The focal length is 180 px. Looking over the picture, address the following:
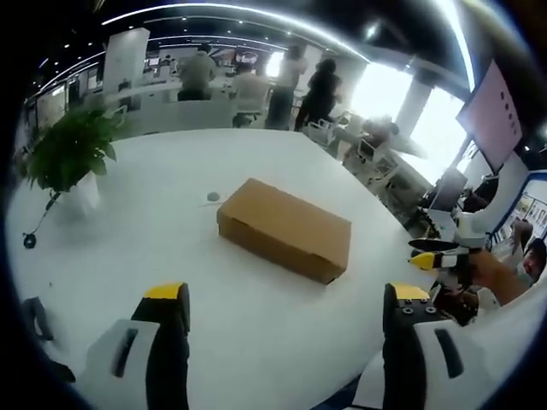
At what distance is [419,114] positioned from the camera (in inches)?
122.70

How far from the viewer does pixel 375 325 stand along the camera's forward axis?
334mm

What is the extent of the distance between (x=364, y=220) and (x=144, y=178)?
82.4cm

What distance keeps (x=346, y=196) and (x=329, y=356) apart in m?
0.60

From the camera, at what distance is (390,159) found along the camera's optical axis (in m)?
2.09

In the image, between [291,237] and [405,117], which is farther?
[405,117]

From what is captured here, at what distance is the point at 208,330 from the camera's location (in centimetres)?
26.0

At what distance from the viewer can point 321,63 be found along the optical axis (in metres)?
2.28

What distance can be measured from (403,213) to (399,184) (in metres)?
0.43

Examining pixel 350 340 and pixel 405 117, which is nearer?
pixel 350 340

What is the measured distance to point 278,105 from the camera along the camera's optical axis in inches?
91.33

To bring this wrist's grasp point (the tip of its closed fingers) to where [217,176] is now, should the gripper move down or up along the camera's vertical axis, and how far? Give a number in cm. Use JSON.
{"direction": "up", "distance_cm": 16.0}

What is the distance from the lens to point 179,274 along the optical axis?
0.32 m

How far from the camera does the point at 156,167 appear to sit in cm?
55.2

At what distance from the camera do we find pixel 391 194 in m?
2.33

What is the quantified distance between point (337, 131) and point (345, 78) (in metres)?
2.54

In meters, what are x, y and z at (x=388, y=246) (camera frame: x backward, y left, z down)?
(-0.562, -0.381, 0.140)

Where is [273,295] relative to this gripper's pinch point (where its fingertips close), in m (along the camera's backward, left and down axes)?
(-0.230, 0.017, 0.139)

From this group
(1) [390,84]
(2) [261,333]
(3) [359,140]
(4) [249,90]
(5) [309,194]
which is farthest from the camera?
(1) [390,84]

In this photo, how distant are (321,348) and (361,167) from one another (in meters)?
2.92

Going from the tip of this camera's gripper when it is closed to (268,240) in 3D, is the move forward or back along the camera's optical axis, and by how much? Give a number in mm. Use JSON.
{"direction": "forward", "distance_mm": 248}

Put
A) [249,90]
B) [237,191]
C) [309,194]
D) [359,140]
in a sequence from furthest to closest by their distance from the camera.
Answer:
1. [359,140]
2. [249,90]
3. [309,194]
4. [237,191]

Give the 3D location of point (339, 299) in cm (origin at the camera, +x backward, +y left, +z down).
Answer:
(-38.0, -13.7, 22.1)

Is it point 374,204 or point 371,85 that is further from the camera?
point 371,85

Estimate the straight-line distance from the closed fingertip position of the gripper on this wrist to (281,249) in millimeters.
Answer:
253

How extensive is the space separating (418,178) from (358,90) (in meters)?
3.77

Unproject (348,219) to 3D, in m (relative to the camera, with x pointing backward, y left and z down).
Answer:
(-0.614, -0.233, 0.041)
